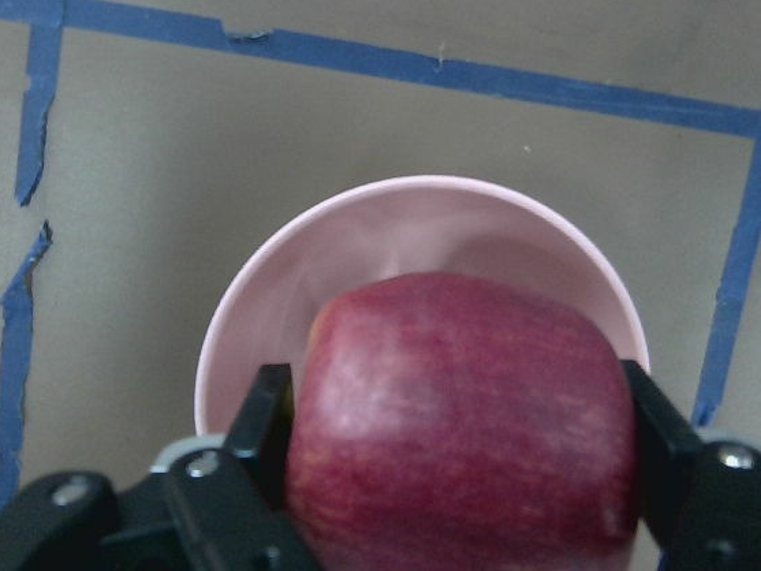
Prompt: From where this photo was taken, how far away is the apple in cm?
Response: 10.9 centimetres

